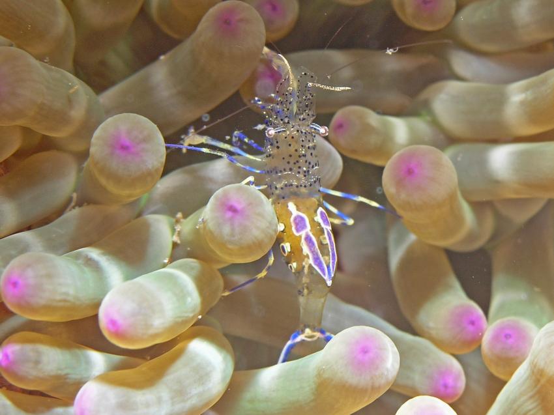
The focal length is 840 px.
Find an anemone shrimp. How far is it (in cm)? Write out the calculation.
Location: (294, 191)
Endpoints: (270, 51), (317, 337)
Size in pixels = √((317 − 270)² + (337 − 51)²) = 290 px
True size ≈ 2.4 cm
Distance from the camera = focal length × true size / size in pixels = 840 × 2.4 / 290 = 7.0 cm
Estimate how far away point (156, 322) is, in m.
0.054
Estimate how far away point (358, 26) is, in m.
0.071
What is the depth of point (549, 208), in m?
0.068
